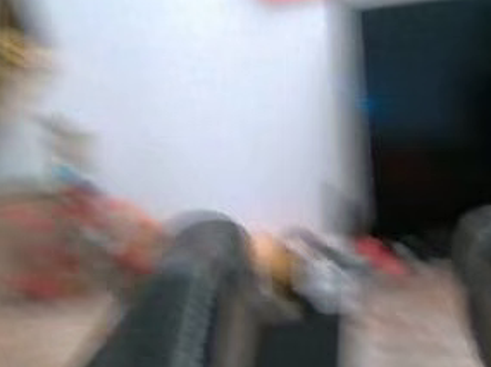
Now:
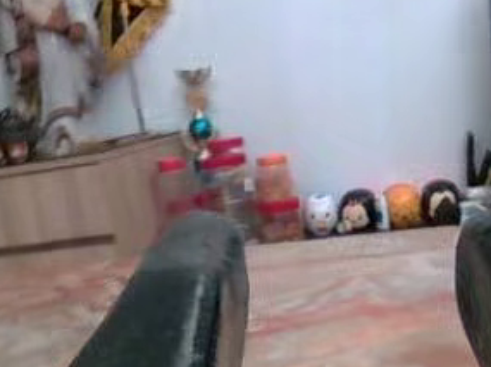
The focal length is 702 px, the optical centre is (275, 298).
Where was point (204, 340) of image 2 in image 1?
on the gripper
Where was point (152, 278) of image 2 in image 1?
on the gripper
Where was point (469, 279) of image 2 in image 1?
on the gripper
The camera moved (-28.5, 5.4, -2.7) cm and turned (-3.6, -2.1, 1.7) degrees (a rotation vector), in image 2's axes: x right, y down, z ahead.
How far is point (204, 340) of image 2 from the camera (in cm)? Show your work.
In image 1: it moves with the camera, so can't triangulate
Depth by eye ≈ 6.7 cm
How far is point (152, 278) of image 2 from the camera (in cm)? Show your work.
In image 1: it moves with the camera, so can't triangulate
Depth by eye ≈ 7.4 cm
